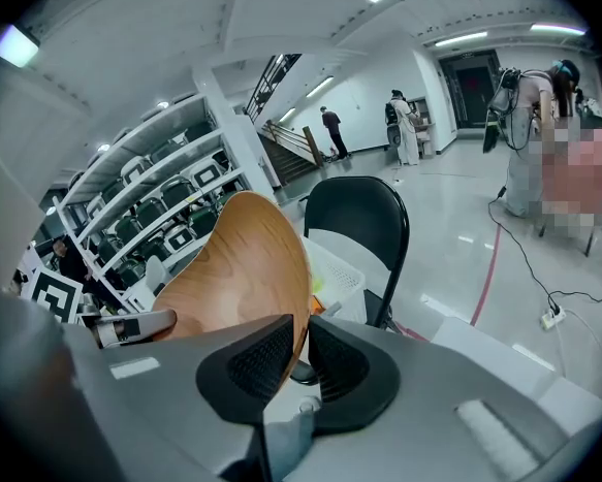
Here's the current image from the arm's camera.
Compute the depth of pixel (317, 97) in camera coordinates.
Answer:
152.9 inches
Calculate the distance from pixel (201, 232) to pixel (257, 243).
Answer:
60.8 inches
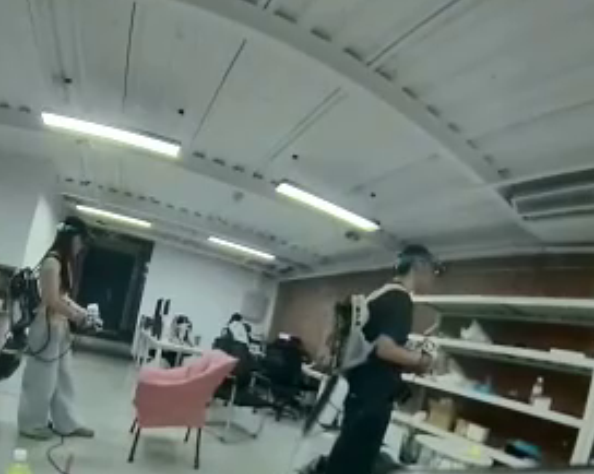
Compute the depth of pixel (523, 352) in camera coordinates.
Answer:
92.2 inches
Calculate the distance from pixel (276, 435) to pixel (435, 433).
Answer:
65.6 inches
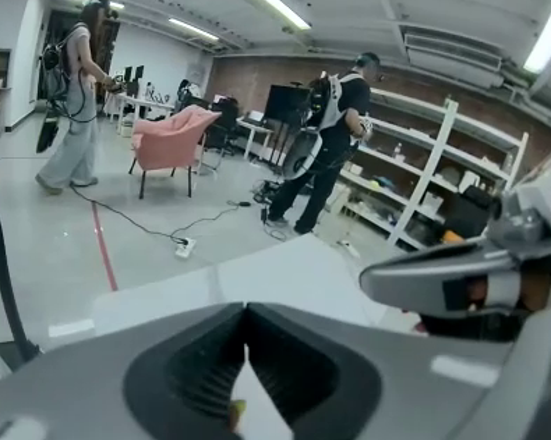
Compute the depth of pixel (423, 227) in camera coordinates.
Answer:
100.8 inches
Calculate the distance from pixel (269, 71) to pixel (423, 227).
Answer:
175.2 inches
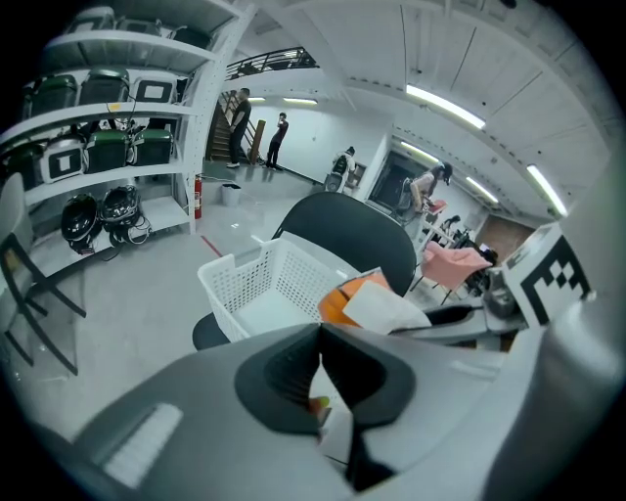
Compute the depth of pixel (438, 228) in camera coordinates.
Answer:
102.4 inches
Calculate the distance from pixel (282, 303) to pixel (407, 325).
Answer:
16.3 inches
